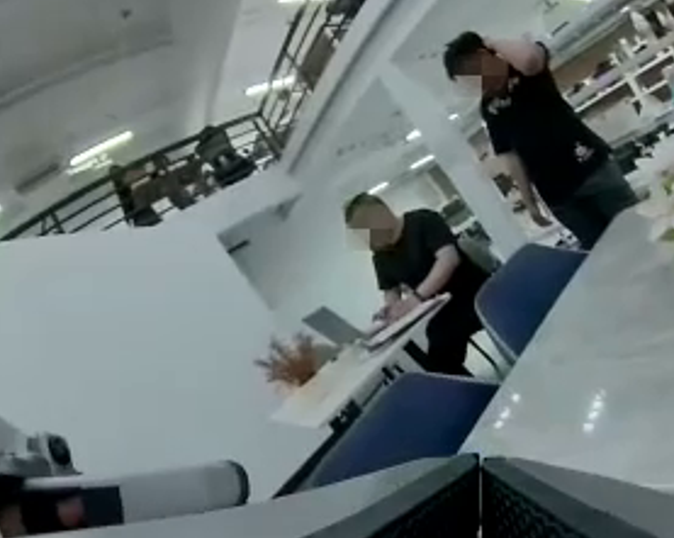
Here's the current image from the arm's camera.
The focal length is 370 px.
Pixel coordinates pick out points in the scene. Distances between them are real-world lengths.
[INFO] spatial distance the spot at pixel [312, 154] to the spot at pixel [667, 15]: 3.8m
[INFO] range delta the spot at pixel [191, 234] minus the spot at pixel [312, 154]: -1.5m
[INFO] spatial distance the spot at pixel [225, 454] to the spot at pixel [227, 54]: 4.9m
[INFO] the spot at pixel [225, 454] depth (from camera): 2.6m
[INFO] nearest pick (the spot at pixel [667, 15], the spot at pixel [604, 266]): the spot at pixel [604, 266]
